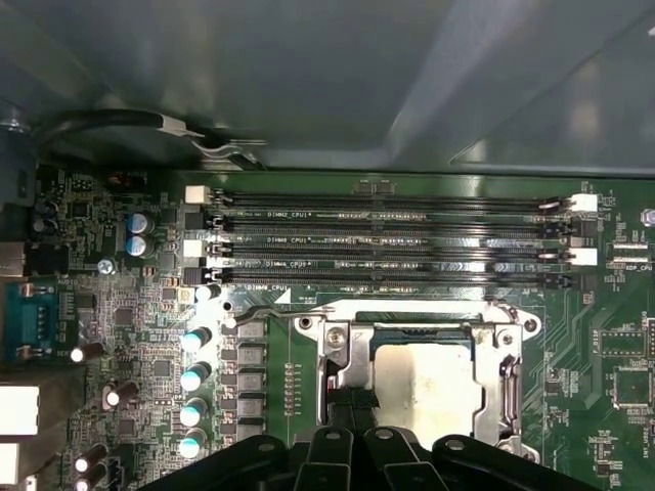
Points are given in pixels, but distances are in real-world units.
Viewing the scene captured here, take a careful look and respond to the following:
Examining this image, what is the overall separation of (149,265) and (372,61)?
0.413ft

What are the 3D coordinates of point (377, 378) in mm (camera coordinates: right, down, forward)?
(20, 52, 163)

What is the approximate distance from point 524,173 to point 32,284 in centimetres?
20.9

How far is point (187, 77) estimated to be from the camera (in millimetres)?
98

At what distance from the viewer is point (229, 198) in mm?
165

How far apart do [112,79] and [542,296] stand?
174 millimetres

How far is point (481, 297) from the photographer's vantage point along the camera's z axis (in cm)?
16.9

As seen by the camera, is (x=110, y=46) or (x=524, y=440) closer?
(x=110, y=46)

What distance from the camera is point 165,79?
0.098 meters

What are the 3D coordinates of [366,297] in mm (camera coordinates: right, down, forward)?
(16, 19, 169)

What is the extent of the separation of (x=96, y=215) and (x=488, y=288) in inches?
6.60

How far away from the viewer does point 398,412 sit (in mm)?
163

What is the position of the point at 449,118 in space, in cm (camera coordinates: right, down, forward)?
(3.4, -3.7, 11.3)

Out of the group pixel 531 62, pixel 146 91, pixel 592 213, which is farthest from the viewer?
pixel 592 213

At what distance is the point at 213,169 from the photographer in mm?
169

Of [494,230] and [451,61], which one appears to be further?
[494,230]

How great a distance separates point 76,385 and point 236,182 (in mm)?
104

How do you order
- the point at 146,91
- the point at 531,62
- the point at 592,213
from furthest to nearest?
the point at 592,213, the point at 146,91, the point at 531,62

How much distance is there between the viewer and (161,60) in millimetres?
90

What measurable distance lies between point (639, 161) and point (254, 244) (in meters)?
0.154

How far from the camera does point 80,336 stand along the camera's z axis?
167mm

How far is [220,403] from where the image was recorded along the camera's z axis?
0.548ft

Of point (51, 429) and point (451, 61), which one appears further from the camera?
point (51, 429)
